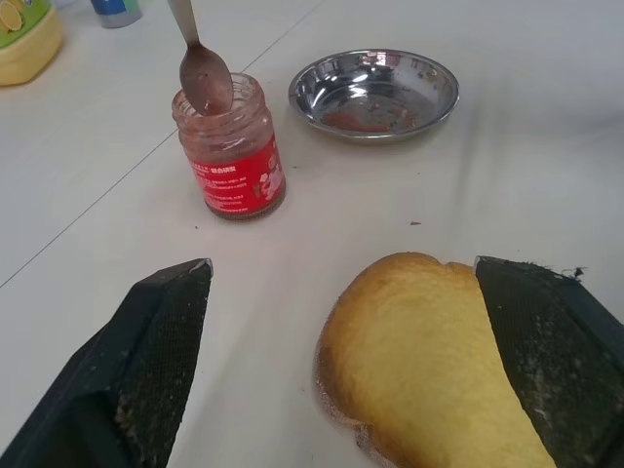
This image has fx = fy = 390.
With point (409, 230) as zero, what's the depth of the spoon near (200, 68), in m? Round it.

approx. -0.05 m

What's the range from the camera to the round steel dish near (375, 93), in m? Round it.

approx. 0.35 m

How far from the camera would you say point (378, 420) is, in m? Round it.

approx. 0.15 m

